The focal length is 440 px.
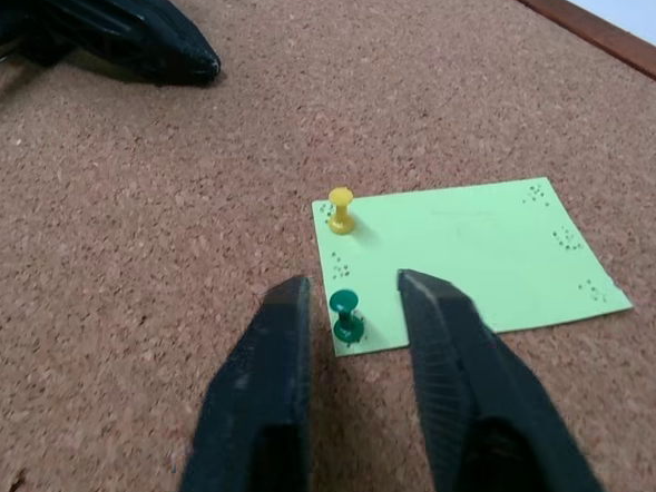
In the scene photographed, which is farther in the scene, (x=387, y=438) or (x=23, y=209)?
(x=23, y=209)

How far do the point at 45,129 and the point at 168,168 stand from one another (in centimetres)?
5.5

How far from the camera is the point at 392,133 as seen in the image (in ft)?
0.511

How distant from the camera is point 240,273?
0.392 ft

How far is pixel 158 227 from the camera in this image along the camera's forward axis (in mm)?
129

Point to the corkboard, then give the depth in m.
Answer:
(129, 253), 0.123 m

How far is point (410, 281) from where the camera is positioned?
9.5 cm

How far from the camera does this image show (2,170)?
144mm

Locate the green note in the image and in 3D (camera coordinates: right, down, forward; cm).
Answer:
(466, 253), at (3.8, 0.2, 12.4)

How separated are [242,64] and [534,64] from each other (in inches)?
4.78

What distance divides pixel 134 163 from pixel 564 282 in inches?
5.38

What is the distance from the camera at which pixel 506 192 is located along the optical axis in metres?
0.138

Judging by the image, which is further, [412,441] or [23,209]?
[23,209]

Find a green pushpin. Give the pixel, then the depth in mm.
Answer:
(348, 314), 102 mm

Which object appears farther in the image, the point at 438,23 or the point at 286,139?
the point at 438,23

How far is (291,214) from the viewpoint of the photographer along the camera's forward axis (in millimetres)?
133

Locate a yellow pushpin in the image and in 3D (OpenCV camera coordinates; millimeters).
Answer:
[341, 212], at (4, -10, 124)

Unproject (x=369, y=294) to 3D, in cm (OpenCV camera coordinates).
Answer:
(1.1, 1.3, 11.5)

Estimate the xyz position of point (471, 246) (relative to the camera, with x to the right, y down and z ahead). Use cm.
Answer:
(4.0, 0.0, 12.5)

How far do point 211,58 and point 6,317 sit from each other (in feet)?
0.378

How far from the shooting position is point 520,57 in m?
0.186
